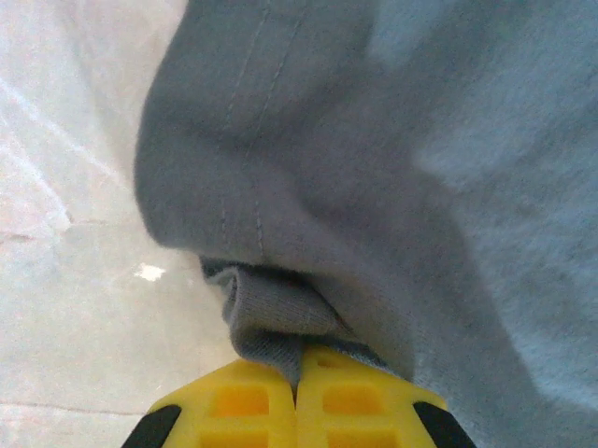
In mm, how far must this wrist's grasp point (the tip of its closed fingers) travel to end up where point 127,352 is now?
44

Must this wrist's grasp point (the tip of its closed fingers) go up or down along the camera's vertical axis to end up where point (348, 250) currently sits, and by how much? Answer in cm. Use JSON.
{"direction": "up", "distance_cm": 2.9}

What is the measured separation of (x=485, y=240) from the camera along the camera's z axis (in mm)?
87

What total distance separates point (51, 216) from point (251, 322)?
53mm

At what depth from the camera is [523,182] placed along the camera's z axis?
0.272 ft

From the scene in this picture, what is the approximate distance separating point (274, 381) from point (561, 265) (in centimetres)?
7.4

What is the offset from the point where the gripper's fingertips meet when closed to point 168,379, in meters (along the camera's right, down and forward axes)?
(-0.034, 0.006, 0.003)

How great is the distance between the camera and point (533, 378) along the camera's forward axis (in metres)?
0.097

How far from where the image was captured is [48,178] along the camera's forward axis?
0.267 ft

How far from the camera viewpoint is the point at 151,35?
73 mm

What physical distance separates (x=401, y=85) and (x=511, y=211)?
0.039 meters

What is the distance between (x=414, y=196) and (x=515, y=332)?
4.6 cm

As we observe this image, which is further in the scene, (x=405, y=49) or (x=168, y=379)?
(x=168, y=379)

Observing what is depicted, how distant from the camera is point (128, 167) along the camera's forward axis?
8.0cm

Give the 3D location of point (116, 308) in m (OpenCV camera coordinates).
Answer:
(-0.044, 0.021, 0.090)

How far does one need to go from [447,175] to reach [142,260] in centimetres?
7.3

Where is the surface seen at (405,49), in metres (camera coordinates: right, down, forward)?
(0.023, -0.036, 0.076)

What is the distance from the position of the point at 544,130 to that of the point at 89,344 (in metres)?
0.120

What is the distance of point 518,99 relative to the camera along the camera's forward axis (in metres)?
0.079

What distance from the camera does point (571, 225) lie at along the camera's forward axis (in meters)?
0.085

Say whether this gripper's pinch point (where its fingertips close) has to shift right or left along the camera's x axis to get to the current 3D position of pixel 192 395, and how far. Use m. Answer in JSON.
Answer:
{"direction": "left", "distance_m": 0.019}

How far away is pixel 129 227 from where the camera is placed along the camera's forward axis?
0.084 metres

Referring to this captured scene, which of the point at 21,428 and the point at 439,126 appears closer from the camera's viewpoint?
the point at 439,126

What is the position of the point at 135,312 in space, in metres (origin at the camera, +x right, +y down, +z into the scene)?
(-0.039, 0.022, 0.091)

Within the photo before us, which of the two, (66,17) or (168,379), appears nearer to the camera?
(66,17)
